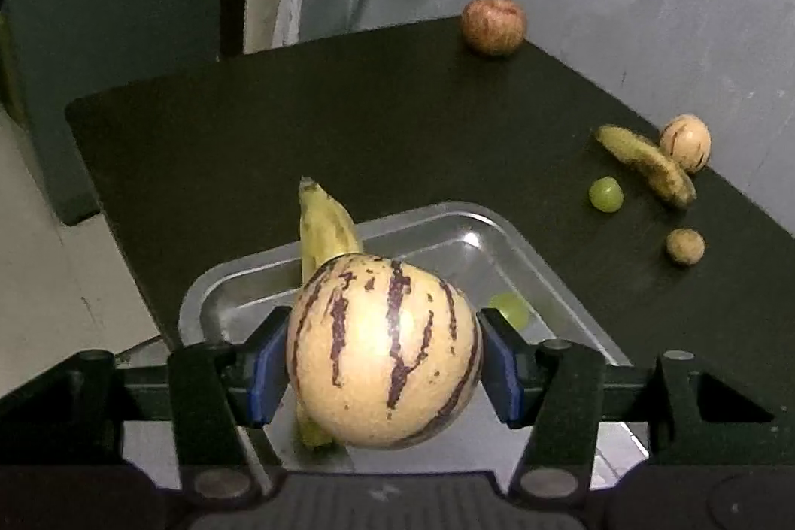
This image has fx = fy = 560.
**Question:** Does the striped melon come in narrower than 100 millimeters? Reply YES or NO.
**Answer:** YES.

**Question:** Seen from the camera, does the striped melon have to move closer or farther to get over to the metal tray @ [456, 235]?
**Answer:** Farther.

